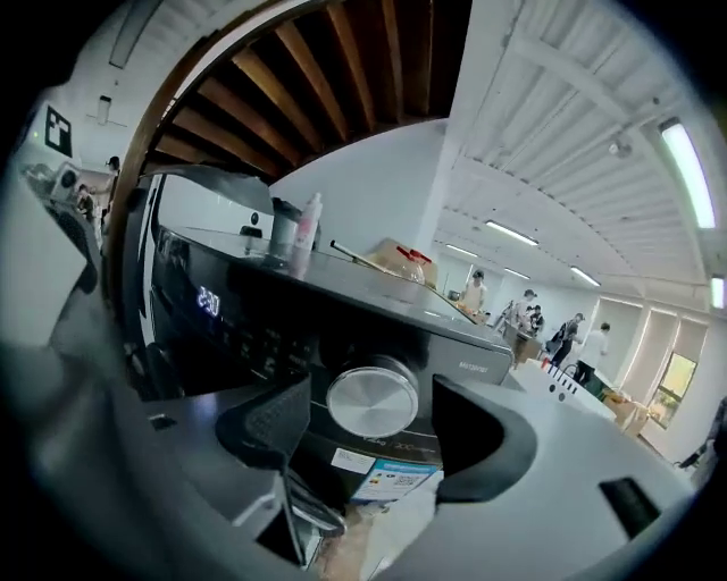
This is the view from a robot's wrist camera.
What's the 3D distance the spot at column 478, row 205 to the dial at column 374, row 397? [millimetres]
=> 3866 millimetres
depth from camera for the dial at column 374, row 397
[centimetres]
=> 10.2 centimetres
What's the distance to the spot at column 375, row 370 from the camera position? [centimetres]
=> 10.4 centimetres
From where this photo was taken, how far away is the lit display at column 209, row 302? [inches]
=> 5.4 inches
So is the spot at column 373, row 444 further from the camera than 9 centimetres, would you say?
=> Yes
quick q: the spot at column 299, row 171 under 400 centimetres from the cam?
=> Yes
